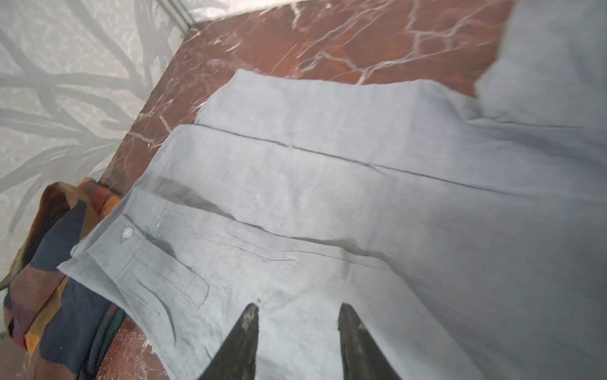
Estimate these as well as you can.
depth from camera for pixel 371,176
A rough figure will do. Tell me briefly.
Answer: Approximately 0.20 m.
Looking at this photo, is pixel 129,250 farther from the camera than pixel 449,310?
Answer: Yep
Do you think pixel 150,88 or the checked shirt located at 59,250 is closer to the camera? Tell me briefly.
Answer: Pretty sure it's the checked shirt located at 59,250.
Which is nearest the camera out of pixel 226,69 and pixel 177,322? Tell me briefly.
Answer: The nearer one is pixel 177,322.
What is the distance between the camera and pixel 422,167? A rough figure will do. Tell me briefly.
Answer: About 0.18 m.
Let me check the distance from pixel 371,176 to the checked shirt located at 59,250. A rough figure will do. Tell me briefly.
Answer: approx 0.38 m
